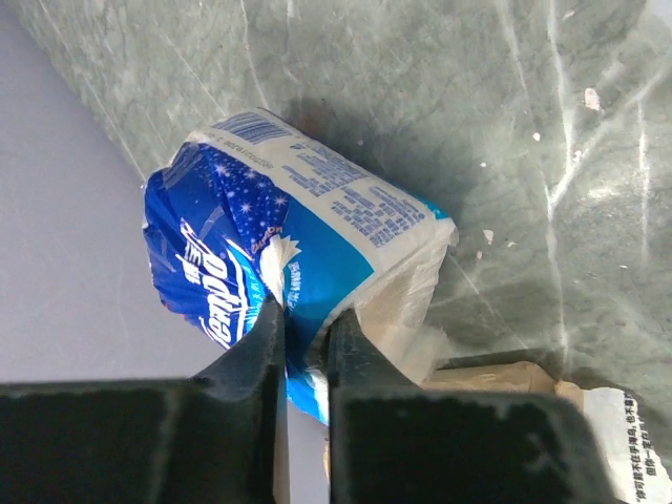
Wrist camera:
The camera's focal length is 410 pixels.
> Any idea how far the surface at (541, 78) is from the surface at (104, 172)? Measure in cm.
39.9 cm.
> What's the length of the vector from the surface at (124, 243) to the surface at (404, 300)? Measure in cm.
33.6 cm.
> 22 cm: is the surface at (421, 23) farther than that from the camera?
No.
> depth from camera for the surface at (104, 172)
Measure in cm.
40.1 cm.
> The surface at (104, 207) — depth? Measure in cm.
39.5 cm.
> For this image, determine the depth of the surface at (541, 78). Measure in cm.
13.0 cm.
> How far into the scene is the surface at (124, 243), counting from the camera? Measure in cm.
40.0 cm.
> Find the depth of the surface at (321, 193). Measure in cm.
14.1 cm.
